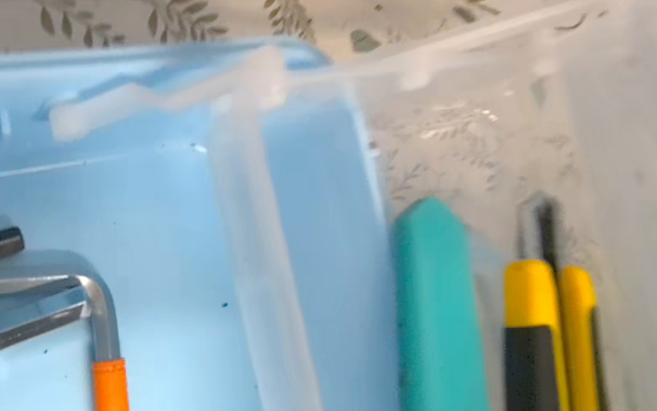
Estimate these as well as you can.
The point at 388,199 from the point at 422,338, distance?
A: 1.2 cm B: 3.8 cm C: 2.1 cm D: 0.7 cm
B
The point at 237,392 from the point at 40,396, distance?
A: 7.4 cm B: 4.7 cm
A
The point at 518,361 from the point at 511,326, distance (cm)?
0.9 cm
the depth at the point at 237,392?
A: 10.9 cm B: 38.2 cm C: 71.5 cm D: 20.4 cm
D
